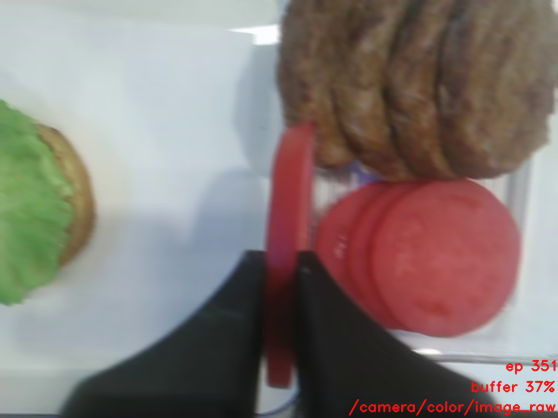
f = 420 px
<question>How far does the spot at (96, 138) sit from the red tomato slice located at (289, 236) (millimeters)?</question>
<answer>177</answer>
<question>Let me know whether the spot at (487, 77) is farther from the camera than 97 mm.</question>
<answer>Yes</answer>
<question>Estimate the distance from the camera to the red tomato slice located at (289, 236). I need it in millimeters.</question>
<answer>106</answer>
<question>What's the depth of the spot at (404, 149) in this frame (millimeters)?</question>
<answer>186</answer>
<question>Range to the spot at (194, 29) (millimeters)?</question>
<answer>230</answer>
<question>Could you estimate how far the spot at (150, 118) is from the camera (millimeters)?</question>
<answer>239</answer>
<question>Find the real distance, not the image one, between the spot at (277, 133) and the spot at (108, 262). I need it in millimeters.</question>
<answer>126</answer>
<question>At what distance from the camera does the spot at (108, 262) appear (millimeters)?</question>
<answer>253</answer>
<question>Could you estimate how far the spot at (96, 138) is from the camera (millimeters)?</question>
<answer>241</answer>
